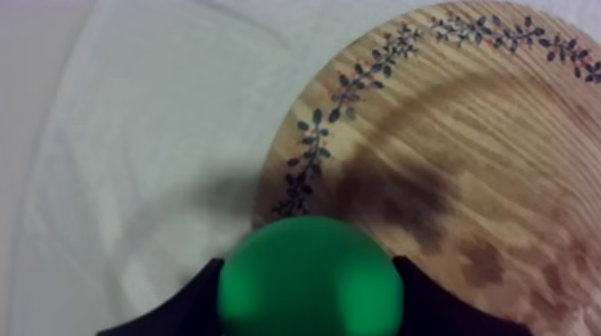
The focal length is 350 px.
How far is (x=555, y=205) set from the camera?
18.4cm

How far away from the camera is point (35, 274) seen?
316mm

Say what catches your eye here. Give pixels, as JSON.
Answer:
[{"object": "pear", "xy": [309, 280]}]

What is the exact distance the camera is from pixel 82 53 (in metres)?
0.27

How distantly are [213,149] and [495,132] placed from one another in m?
0.19

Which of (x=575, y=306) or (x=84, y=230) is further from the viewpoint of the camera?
(x=84, y=230)

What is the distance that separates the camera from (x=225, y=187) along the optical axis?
0.796 feet

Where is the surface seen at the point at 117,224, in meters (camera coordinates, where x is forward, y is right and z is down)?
(0.272, -0.161, 0.047)

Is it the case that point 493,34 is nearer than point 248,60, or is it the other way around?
point 493,34

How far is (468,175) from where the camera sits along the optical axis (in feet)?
0.65

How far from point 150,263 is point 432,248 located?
0.724 ft

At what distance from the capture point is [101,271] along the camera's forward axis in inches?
11.16

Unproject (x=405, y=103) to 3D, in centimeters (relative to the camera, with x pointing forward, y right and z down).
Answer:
(20.7, 6.6, -4.2)

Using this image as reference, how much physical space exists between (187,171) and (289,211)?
8.5cm

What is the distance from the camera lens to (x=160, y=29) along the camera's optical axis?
251 millimetres

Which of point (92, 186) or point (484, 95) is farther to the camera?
point (92, 186)

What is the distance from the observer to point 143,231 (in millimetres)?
265

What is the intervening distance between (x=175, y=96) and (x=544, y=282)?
0.994ft
